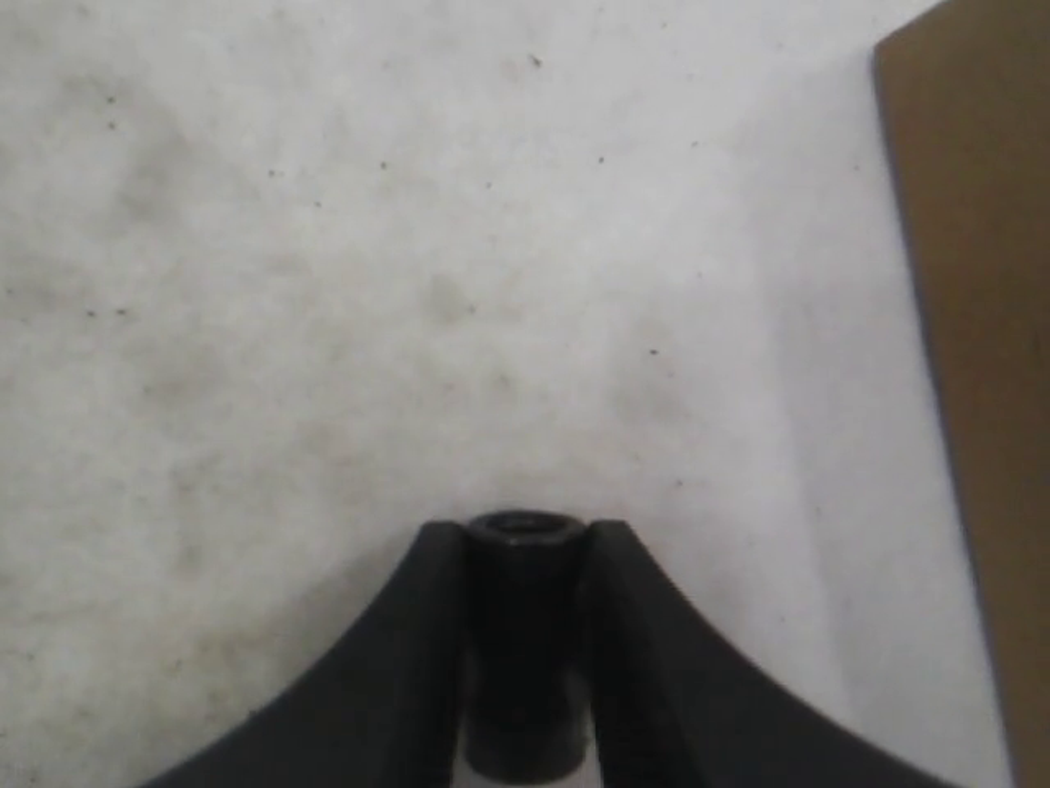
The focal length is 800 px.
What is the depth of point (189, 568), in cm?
11.1
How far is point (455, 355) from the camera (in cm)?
11.9
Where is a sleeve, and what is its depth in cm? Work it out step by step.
Position in the image: (525, 649)
Endpoints: (471, 647), (579, 647)
Span in pixels = 579 − 471 = 108 px
Physical span ≈ 1.4 cm
Distance from the camera = focal length × physical span / span in pixels = 800 × 1.4 / 108 = 10.4 cm
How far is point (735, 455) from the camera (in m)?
0.131
